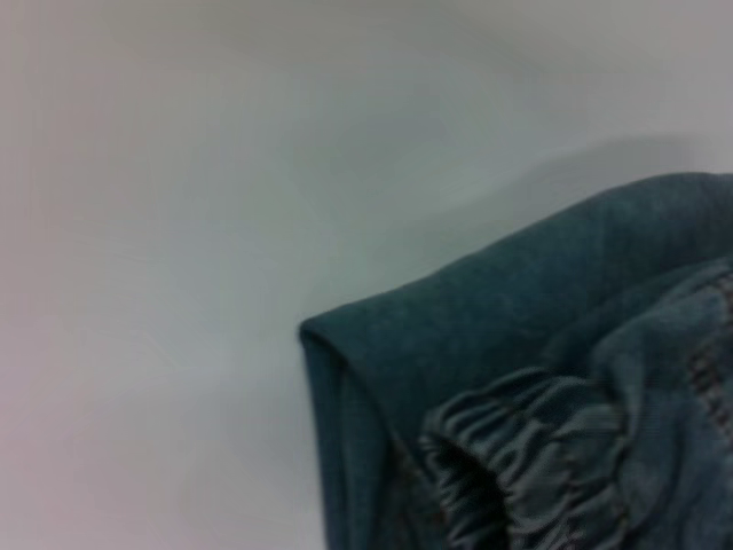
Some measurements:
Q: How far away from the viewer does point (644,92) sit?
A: 31.7 centimetres
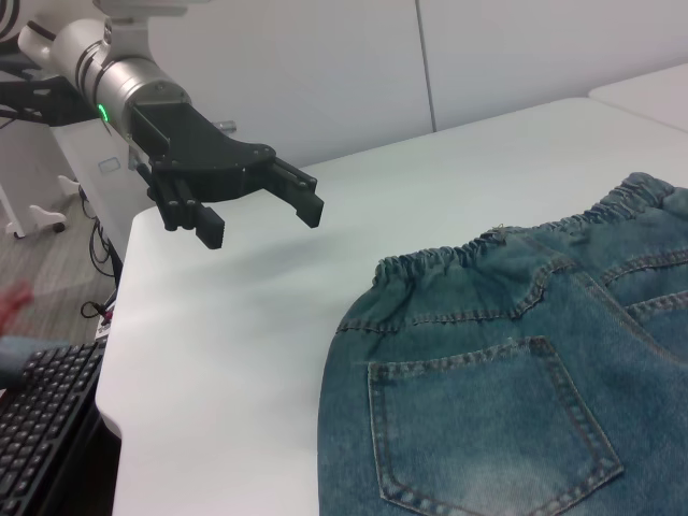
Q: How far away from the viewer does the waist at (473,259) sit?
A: 51.6 centimetres
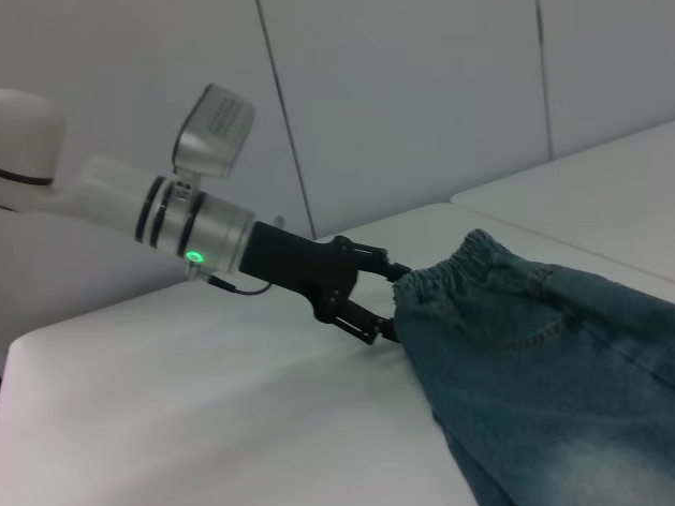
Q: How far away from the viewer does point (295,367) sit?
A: 57.3 centimetres
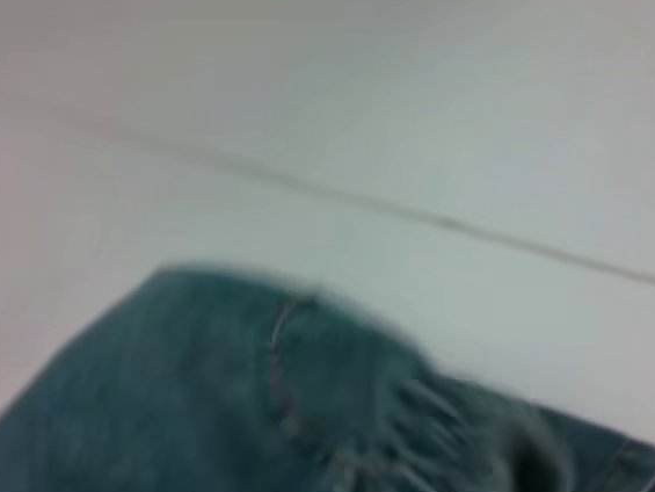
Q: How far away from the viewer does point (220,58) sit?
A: 62.1 centimetres
